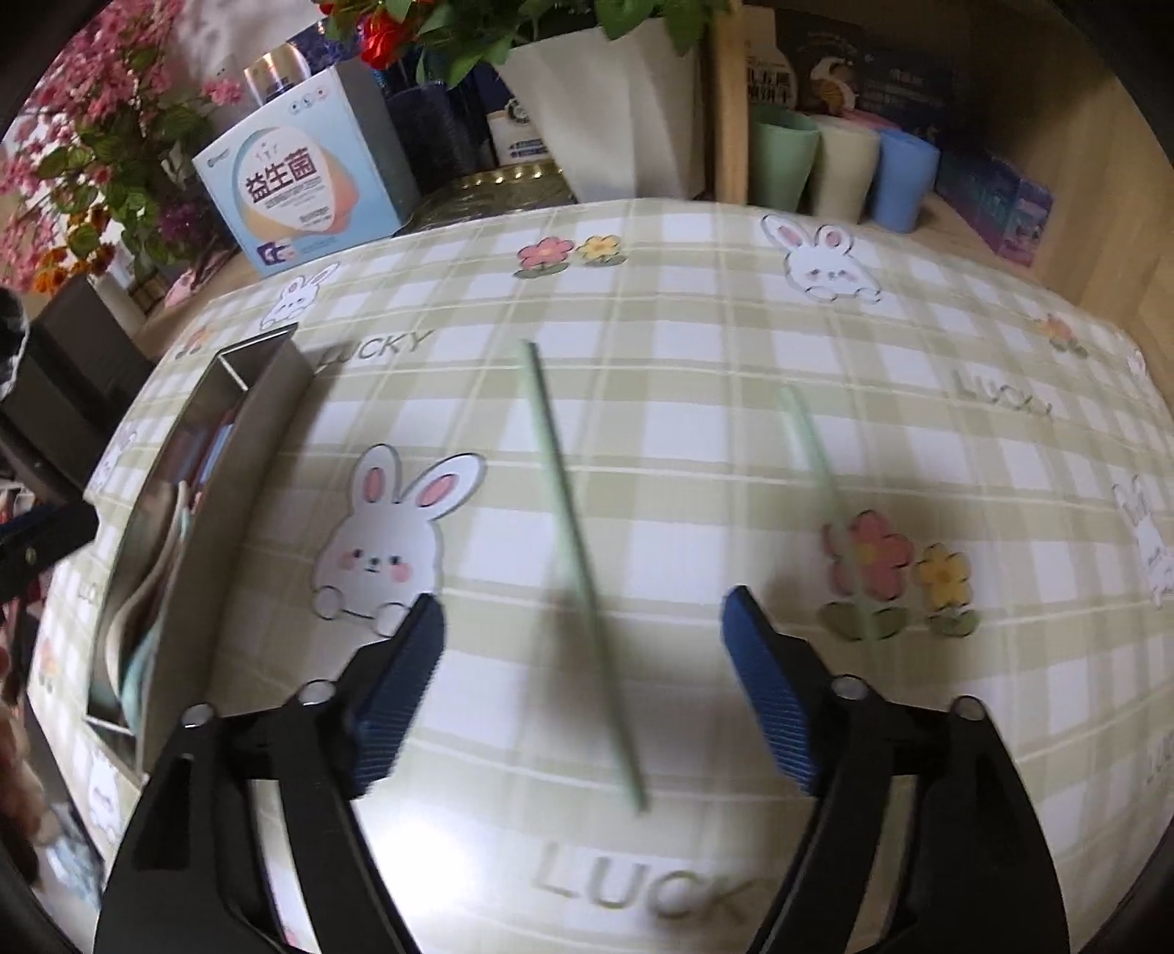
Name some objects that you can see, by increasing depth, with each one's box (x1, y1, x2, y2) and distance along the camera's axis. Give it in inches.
- red flower: [823, 510, 914, 602]; 5.9 in
- green straw: [781, 385, 879, 641]; 7.7 in
- green plastic cup: [749, 104, 820, 212]; 9.8 in
- beige plastic cup: [809, 116, 880, 223]; 10.6 in
- pink artificial flower: [517, 236, 575, 270]; 11.8 in

